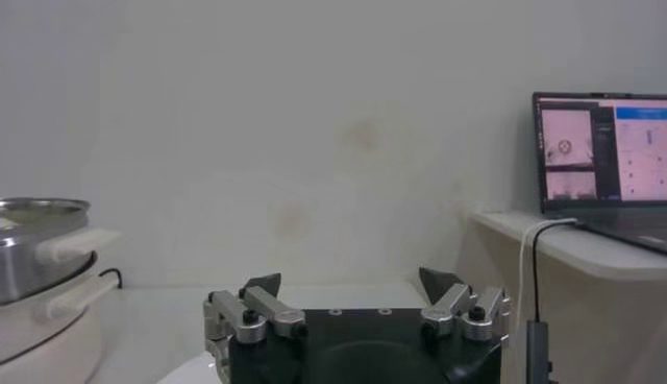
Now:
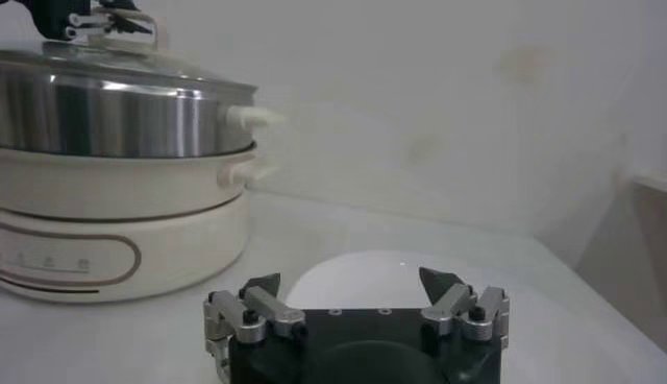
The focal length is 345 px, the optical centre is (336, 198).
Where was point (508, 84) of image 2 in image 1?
[353, 152]
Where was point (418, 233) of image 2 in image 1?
[296, 302]
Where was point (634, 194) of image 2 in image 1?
[477, 228]
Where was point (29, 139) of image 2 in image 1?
out of view
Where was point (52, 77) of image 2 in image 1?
out of view
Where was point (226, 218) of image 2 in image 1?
[58, 350]
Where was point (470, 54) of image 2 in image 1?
[316, 132]
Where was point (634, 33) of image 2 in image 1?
[441, 102]
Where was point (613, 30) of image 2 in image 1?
[425, 101]
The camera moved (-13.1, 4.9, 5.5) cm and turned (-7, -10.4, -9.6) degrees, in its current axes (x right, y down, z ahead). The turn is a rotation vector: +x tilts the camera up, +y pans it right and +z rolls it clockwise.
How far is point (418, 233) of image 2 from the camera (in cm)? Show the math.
Same point in image 1: (296, 302)
Lens distortion: small
Corrected for the turn = (296, 302) rotated by (7, 10.4, 9.6) degrees = (346, 254)
Parallax in x = 346 - 418 = -72 px
Pixels from centre = 346 - 336 = 10 px
Depth = (focal length * move right - pixels from centre * move ahead) / parallax = (345 * (-13.1) - 10 * 5.5) / (-72) = (-4519.5 - 55) / (-72) = -4574.5 / (-72) = 63.5 cm
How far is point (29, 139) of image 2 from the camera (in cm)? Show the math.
Same point in image 1: out of view, so can't triangulate
Depth ~ 27.3 cm
